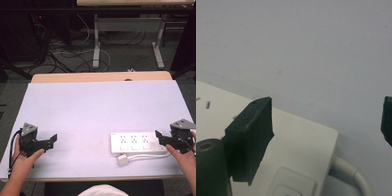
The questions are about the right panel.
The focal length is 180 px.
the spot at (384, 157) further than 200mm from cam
nope
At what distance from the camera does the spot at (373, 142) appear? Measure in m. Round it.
0.16m
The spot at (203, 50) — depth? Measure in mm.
246mm
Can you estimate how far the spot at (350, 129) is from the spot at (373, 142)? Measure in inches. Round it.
1in
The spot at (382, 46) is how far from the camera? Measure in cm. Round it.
24cm
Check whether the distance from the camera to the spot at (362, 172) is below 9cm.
nope
